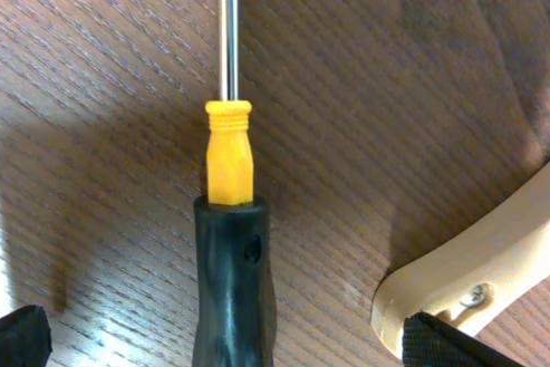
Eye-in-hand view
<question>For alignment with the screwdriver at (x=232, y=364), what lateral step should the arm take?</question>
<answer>right by 2 mm</answer>
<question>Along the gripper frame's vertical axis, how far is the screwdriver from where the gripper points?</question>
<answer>down by 5 mm</answer>
